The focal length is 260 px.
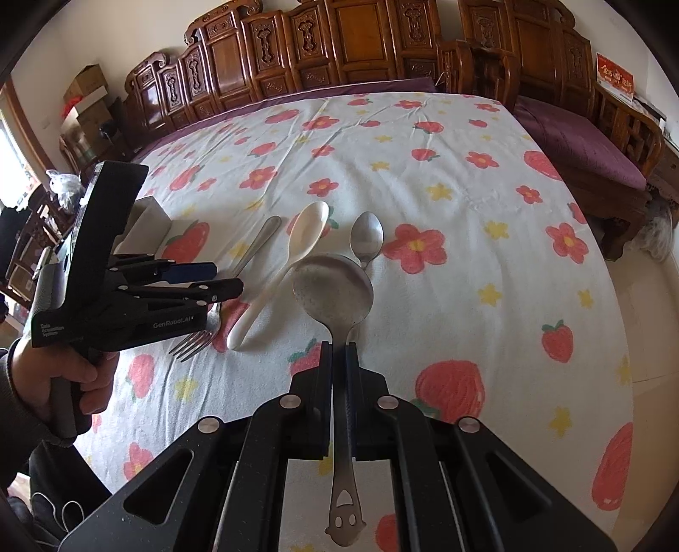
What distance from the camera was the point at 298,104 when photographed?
511 mm

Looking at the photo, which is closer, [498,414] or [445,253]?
[498,414]

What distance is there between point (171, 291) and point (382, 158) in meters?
0.283

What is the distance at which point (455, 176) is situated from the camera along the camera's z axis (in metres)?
0.262

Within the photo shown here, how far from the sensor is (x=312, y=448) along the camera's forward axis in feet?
0.214

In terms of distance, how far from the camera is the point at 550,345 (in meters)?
0.146

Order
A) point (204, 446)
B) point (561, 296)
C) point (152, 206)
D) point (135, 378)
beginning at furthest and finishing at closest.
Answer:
point (152, 206) → point (135, 378) → point (561, 296) → point (204, 446)

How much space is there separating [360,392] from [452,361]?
0.339 feet

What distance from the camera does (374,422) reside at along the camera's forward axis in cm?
7.4

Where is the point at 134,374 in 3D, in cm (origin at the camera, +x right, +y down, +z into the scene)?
(-21.2, 9.2, 20.0)

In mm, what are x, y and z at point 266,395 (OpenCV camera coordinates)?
(-52, 78, 172)

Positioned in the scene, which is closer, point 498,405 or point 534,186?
point 498,405

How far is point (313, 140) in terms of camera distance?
36.9 cm

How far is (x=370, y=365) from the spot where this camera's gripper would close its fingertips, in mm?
51

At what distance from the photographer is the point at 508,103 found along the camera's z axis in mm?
446

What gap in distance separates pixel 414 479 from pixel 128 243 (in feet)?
1.189

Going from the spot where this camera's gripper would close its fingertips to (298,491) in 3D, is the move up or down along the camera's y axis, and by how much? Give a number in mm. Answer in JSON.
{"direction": "down", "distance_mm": 97}

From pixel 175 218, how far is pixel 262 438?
384 millimetres

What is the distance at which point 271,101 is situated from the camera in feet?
3.150

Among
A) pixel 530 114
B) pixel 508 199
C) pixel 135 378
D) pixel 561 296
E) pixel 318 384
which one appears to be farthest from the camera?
pixel 530 114

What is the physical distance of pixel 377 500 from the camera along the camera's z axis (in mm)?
120

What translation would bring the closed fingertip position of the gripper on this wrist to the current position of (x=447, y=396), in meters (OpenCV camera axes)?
(0.070, 0.035, 0.020)

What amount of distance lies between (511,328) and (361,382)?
139 millimetres

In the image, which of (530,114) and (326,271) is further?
(530,114)

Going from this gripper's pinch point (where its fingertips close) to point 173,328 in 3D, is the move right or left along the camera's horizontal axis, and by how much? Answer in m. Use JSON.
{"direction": "left", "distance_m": 0.099}

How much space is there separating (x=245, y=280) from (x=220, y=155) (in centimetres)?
34.7

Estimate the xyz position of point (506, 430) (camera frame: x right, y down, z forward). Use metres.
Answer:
(0.110, 0.094, 0.126)
